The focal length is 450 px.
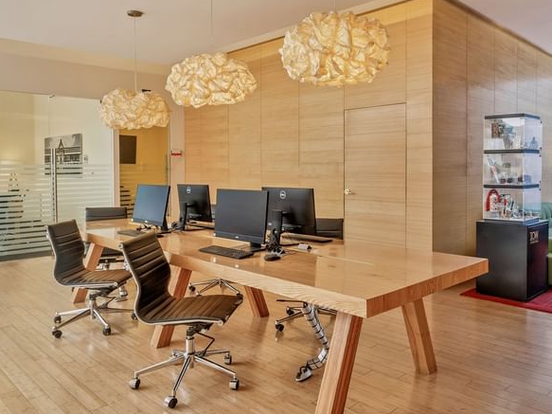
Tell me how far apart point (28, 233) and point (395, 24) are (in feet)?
21.5

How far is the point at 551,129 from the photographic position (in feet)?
25.8

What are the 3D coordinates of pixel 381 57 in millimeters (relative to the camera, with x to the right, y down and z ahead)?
(793, -1129, 3239)

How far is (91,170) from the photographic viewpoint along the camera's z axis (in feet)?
27.0

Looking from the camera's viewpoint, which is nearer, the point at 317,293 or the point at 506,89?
the point at 317,293

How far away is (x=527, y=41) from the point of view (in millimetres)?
6883

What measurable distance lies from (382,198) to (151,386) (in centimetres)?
355

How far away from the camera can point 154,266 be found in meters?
3.25

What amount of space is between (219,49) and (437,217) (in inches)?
186

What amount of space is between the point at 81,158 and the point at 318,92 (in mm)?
4421

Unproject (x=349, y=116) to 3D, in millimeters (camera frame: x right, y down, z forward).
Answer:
(1018, -1251, 5987)

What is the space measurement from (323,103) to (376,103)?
0.95 m

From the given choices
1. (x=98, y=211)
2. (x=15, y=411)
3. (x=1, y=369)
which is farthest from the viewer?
(x=98, y=211)

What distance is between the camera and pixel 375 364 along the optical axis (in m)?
3.37

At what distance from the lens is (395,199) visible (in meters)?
5.48

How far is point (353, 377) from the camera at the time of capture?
3.18 metres

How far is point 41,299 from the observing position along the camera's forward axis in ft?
17.6

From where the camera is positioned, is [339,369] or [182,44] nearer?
[339,369]

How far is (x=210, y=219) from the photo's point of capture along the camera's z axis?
15.2 ft

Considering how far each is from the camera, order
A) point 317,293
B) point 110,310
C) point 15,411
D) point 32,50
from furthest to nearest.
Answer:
point 32,50
point 110,310
point 15,411
point 317,293

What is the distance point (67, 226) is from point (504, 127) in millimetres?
4778

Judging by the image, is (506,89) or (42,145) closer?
(506,89)

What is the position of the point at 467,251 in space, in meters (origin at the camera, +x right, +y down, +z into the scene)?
(2.53, 0.59, 5.76)
